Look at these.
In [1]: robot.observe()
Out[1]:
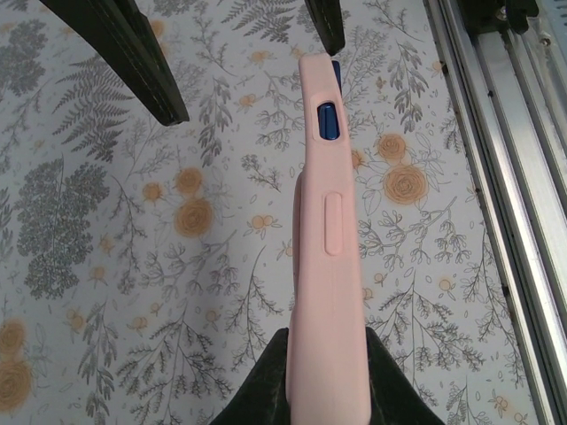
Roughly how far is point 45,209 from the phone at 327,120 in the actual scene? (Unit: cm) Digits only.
40.7

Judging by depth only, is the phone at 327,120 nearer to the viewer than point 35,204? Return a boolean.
true

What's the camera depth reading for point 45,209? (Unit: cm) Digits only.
42.1

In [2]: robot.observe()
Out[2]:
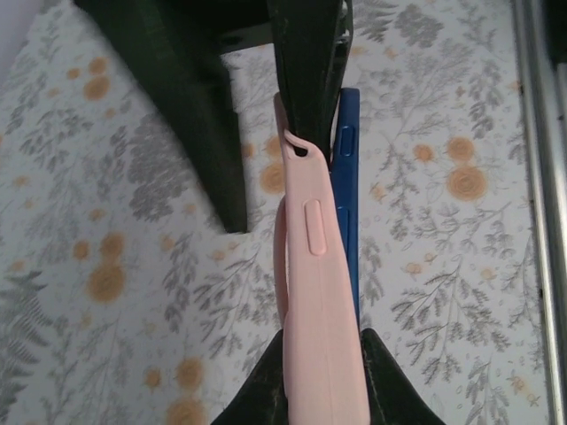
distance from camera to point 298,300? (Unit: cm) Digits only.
7.4

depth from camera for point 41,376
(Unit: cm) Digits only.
41.6

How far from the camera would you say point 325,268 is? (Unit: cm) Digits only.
7.7

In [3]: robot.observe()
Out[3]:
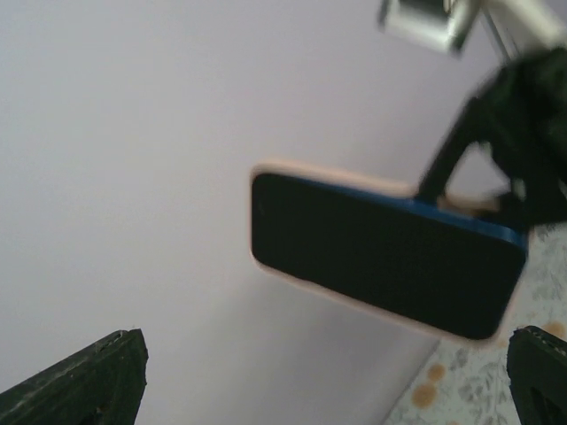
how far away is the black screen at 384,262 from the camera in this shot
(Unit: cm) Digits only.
19.5

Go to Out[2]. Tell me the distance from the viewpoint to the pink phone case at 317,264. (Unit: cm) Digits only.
7.7

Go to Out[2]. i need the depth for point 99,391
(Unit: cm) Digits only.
39.5

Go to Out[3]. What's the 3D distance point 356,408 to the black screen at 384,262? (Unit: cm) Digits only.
44.3

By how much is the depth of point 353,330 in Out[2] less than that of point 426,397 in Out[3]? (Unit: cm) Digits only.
47.3

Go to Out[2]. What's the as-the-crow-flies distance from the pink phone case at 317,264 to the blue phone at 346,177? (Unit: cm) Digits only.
3.4

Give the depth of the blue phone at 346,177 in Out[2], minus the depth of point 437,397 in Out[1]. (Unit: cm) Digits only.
-18.1

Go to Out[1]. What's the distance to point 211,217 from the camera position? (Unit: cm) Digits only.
37.5

